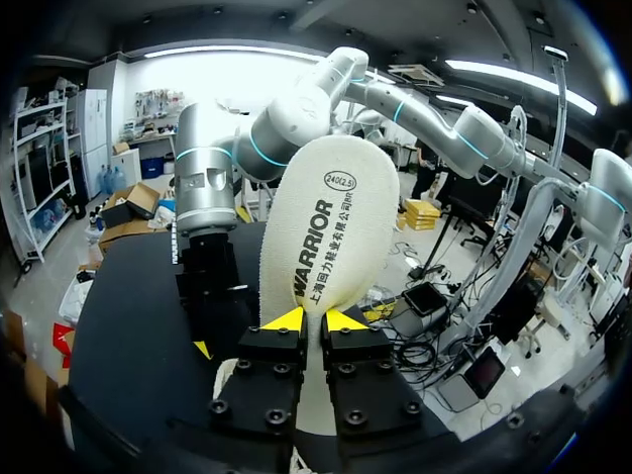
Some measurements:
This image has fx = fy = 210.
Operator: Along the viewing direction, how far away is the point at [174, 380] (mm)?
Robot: approximately 239 mm
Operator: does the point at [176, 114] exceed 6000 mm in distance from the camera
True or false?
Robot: false
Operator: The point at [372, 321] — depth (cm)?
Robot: approximately 124.5 cm
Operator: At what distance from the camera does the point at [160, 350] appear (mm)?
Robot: approximately 275 mm
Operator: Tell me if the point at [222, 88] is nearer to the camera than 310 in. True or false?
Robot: true
